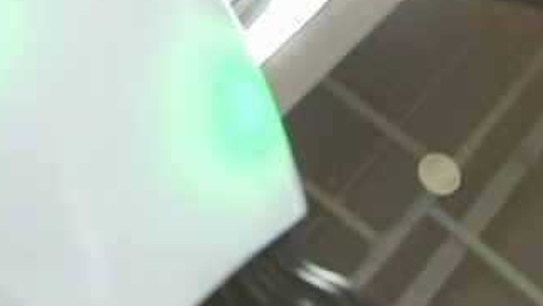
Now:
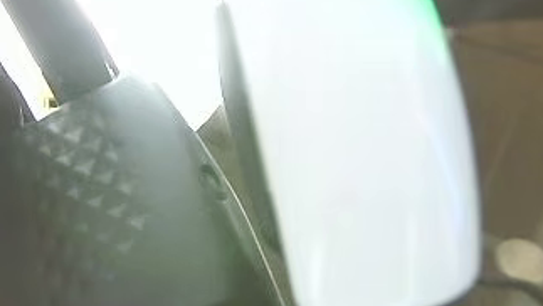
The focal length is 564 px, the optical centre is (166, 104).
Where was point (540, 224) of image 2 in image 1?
[462, 145]
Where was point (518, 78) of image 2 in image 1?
[490, 3]
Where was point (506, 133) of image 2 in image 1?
[462, 53]
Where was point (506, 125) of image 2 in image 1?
[465, 46]
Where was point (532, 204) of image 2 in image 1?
[462, 122]
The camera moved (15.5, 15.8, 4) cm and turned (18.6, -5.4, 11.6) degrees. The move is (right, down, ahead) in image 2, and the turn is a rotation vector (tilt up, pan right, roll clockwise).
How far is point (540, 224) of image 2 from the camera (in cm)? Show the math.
Same point in image 1: (462, 145)
Lens distortion: too large to triangulate
Depth by eye ≈ 220.5 cm
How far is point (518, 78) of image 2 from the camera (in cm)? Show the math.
Same point in image 1: (490, 3)
Lens distortion: too large to triangulate
Depth by eye ≈ 271.1 cm
